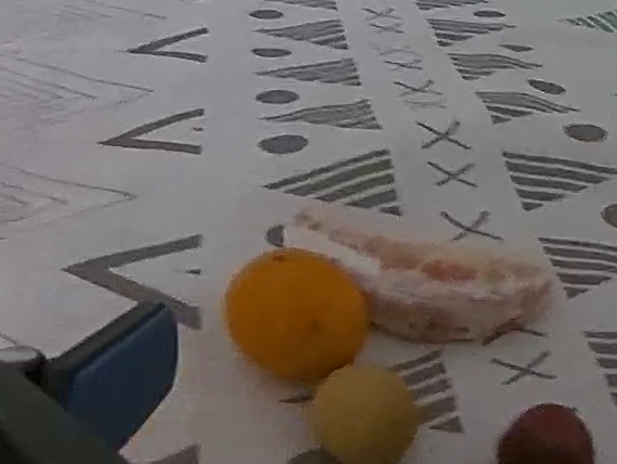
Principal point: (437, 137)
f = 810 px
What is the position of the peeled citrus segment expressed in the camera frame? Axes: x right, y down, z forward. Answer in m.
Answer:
(0.002, 0.047, 0.228)
